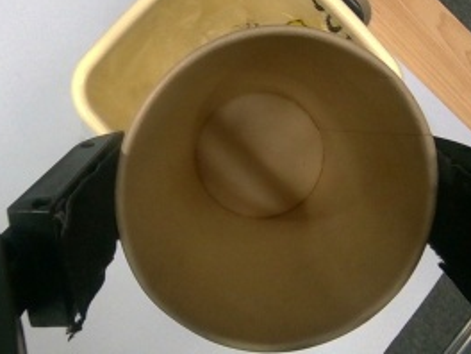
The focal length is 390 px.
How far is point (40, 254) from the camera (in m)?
0.066
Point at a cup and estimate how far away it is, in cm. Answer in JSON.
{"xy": [272, 193], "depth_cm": 16.2}
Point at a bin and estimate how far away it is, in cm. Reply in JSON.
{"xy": [209, 24], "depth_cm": 32.4}
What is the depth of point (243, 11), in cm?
31.4
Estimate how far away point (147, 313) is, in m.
0.357
